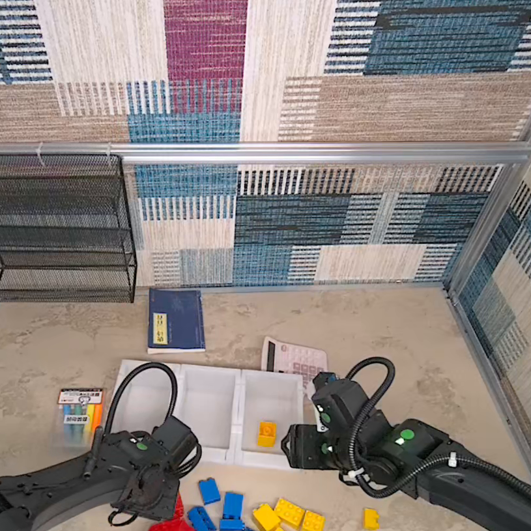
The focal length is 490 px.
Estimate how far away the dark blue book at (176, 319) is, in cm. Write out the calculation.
Actual size ≈ 12.7 cm
Edges: (148, 319), (203, 319)
Size in the image = 203 - 148 = 55 px
Distance = focal length · actual size / size in the image = 490 · 12.7 / 55 = 113.1 cm
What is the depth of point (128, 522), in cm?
73.8
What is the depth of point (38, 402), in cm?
103.0
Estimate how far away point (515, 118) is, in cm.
93.9
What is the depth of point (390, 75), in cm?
87.6
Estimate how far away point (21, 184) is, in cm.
102.9
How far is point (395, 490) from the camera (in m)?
0.56
